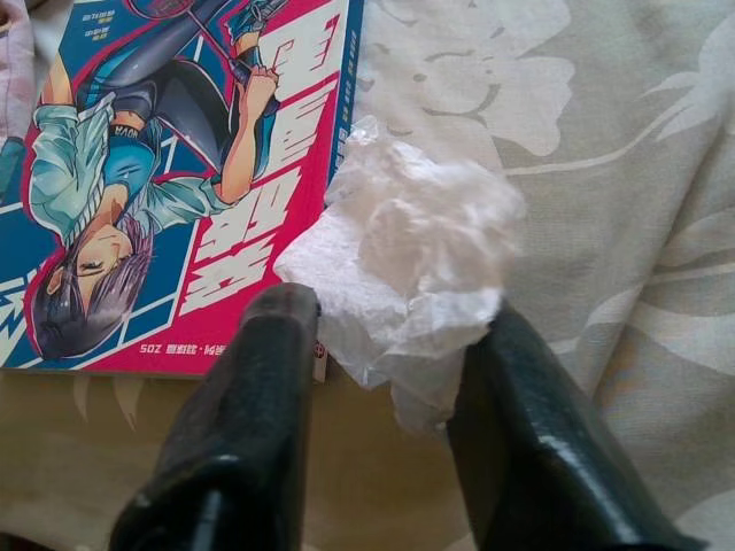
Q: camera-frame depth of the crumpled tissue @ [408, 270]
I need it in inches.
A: ~3.6 inches.
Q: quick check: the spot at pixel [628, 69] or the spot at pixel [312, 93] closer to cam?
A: The spot at pixel [628, 69].
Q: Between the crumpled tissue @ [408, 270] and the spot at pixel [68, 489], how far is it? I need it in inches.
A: ~7.1 inches.
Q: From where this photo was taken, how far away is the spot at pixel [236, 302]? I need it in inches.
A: ~5.9 inches.
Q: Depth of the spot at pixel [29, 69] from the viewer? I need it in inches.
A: ~9.5 inches.
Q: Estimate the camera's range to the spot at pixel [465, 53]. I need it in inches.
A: ~6.4 inches.
